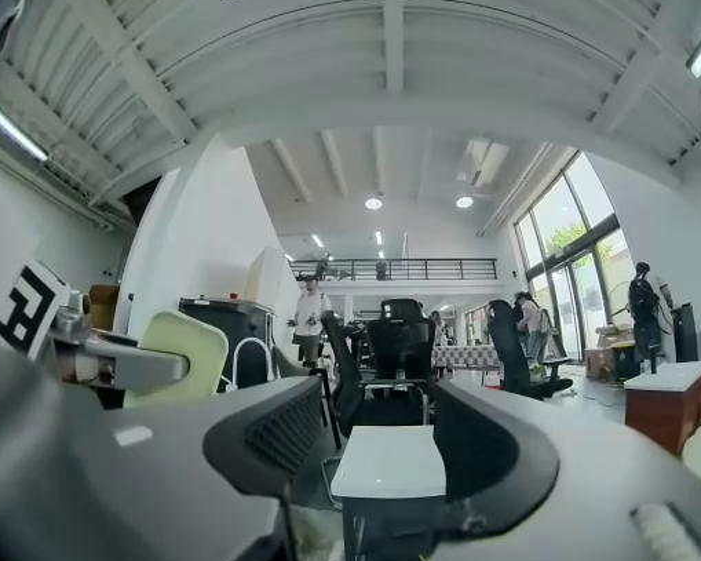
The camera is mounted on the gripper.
Tell me the distance from the viewpoint to the point at (422,117).
1: 1.17 metres 2: 0.75 metres
1
Quick one: depth of the point at (331,288)?
1: 17.91 metres 2: 4.35 metres 3: 11.18 metres 4: 6.98 metres
4
From where this photo was taken, how far away is the point at (194,204)?
1: 1.28 metres 2: 2.21 metres
1
Depth-wise, which is further back, the point at (441,189) or the point at (226,286)?
1: the point at (226,286) 2: the point at (441,189)
2
Estimate how far the point at (422,117) lies from the point at (194,204) in the physical scene.
1: 1.10 metres 2: 1.71 metres
2
Find out if the point at (243,274) is farther than 2 metres from the camera
1: No 2: Yes
2
What's the camera's distance to the point at (397,133)?
1: 2.29 metres 2: 4.71 metres
2
